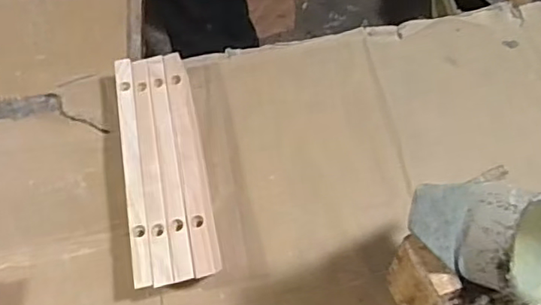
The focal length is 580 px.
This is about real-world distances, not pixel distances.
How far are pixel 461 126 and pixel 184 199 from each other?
34.6cm

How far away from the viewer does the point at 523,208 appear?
0.429 metres

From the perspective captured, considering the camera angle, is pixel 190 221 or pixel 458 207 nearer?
pixel 458 207

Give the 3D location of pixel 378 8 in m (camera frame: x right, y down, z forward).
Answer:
(0.356, -0.474, 1.914)

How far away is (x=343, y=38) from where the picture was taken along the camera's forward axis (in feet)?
2.582

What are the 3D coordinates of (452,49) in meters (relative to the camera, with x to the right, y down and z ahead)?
(0.243, -0.137, 0.774)

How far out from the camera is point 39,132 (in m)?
0.717

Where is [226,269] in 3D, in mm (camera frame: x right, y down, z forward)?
(-47, 125, 631)

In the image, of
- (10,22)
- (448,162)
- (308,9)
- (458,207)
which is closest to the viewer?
(458,207)

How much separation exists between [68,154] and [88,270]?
0.154 meters

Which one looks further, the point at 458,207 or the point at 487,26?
the point at 487,26

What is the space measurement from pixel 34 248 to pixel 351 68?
439 millimetres

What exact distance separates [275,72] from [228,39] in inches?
26.01

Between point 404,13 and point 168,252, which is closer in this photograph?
point 168,252

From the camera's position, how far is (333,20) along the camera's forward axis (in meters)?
1.886

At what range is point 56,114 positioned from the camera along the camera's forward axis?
73.3cm

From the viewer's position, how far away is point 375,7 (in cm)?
191.5

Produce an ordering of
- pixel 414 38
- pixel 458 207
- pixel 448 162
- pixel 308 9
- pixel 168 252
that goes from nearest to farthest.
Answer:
pixel 458 207 < pixel 168 252 < pixel 448 162 < pixel 414 38 < pixel 308 9

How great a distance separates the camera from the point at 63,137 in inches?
28.21

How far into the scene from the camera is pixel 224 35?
1.368m

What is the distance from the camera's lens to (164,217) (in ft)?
2.019

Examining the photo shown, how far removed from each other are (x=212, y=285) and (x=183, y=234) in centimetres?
6.4

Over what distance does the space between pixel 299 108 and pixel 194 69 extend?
149mm
